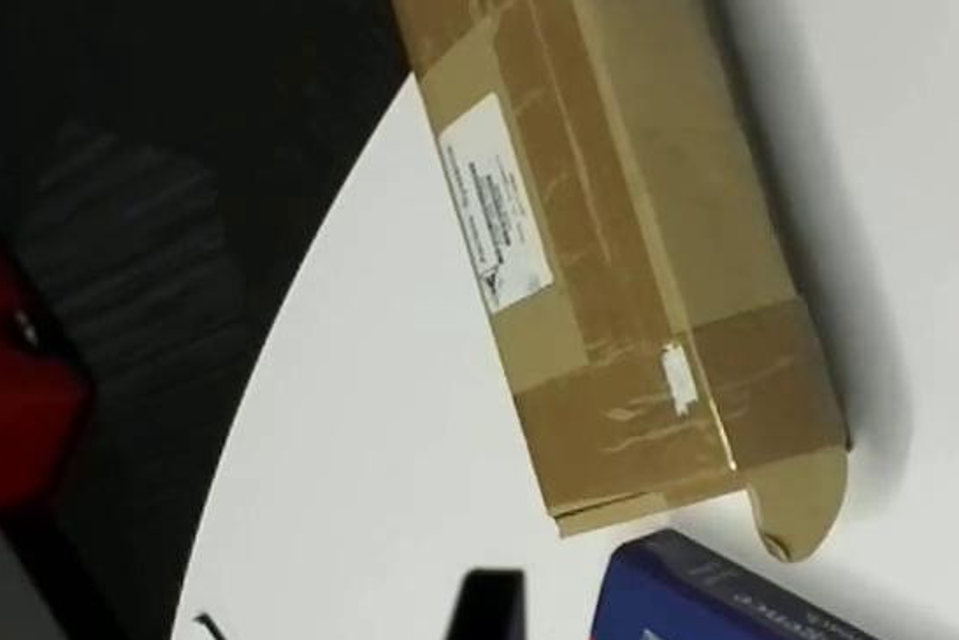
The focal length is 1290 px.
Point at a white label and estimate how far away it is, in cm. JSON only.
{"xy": [513, 273], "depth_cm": 51.5}
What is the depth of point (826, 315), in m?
0.49
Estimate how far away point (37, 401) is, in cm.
219.0
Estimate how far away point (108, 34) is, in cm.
204.2
